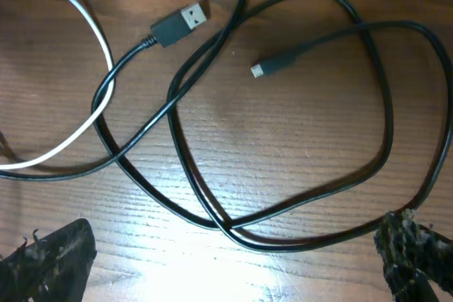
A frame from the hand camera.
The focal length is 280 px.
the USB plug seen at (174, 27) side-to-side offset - left by 35 mm
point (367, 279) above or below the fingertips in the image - below
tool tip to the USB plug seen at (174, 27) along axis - 119 mm
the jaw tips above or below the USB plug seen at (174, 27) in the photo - below
